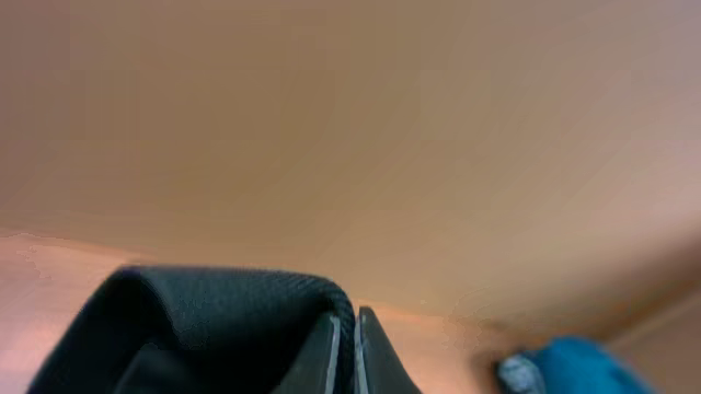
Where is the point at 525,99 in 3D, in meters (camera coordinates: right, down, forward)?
(0.239, -0.136, 0.485)

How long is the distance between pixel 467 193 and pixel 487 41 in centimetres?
24.3

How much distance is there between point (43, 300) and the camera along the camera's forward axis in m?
0.488

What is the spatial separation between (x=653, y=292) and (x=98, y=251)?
1.193 m

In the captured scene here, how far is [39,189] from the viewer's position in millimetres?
493

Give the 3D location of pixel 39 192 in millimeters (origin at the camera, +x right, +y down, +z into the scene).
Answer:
(-438, -8, 495)

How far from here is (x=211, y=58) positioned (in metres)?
0.402

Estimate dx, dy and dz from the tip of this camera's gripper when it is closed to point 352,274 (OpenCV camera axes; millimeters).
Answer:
(3, 113, 586)

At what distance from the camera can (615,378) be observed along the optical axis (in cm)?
64.8

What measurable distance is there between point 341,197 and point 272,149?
0.134 metres

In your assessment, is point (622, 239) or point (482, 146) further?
point (622, 239)

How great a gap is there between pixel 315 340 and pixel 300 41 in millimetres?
392

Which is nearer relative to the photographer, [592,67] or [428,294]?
[592,67]

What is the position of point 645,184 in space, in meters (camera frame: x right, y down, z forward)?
(0.523, -0.024, 0.624)

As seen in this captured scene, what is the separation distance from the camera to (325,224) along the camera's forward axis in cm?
59.4

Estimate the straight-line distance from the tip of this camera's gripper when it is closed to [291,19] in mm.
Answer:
374

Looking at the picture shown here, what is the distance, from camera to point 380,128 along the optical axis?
489 millimetres

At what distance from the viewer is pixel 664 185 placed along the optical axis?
2.075ft

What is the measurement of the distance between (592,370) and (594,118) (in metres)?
0.447

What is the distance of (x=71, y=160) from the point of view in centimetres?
47.1

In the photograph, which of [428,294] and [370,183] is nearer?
[370,183]

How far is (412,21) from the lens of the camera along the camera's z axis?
40.2 centimetres

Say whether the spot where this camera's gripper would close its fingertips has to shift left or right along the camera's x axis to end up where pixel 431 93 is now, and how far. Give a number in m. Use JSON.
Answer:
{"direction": "right", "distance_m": 0.105}

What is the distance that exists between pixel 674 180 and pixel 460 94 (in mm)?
469

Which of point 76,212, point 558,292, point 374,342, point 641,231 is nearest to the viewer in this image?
point 374,342

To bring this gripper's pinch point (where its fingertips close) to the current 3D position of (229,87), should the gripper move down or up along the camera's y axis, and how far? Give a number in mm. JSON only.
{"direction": "up", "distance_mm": 167}

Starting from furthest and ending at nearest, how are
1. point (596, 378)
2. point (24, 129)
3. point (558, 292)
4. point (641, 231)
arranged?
point (558, 292)
point (641, 231)
point (596, 378)
point (24, 129)
